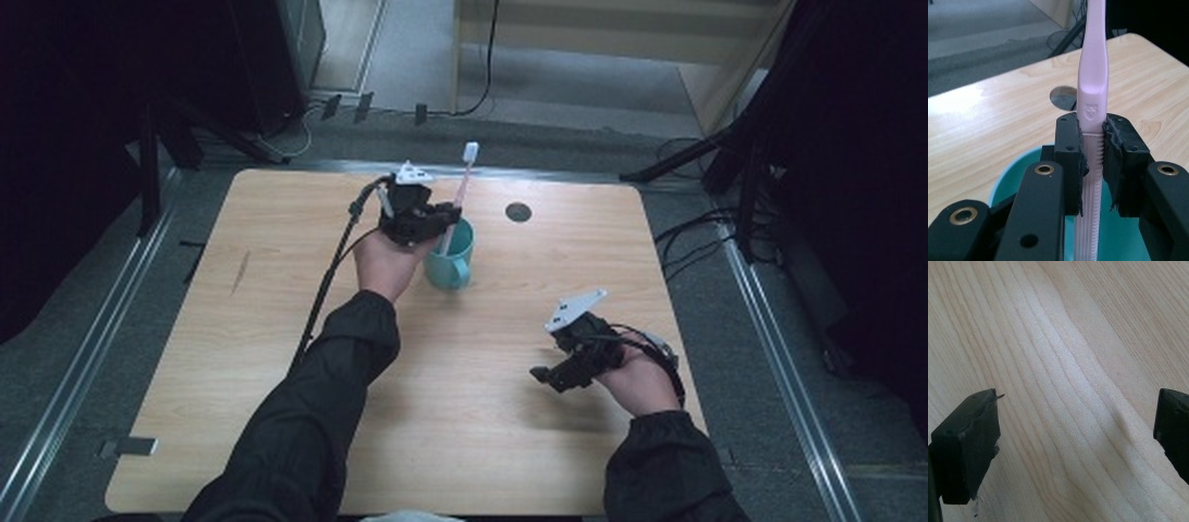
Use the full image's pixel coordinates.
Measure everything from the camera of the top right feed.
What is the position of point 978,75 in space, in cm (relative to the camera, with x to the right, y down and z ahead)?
(-42.1, -29.0, 126.2)

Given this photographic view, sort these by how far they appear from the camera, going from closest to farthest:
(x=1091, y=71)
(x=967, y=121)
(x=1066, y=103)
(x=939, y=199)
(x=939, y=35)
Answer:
(x=1091, y=71)
(x=939, y=199)
(x=967, y=121)
(x=1066, y=103)
(x=939, y=35)

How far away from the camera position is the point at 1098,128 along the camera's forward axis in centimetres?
10.0

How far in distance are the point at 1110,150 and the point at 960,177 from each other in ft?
0.600

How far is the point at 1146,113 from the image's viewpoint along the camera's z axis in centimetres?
33.3

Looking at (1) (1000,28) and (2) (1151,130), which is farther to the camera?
(1) (1000,28)

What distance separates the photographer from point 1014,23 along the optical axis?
167.6 centimetres

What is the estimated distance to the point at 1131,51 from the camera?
440 millimetres

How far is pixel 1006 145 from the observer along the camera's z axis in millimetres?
262

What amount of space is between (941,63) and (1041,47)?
1.991ft

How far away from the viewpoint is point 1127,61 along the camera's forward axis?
41.5 centimetres

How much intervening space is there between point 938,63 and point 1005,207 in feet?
4.607

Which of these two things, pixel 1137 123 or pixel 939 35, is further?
pixel 939 35

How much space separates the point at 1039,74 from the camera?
1.149 feet

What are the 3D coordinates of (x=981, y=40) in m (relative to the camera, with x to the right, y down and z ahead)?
(-0.473, -0.556, 1.476)

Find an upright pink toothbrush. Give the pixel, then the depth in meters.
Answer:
[1092, 71], 0.095 meters

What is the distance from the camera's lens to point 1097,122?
0.325 ft

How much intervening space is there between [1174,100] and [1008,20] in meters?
1.611
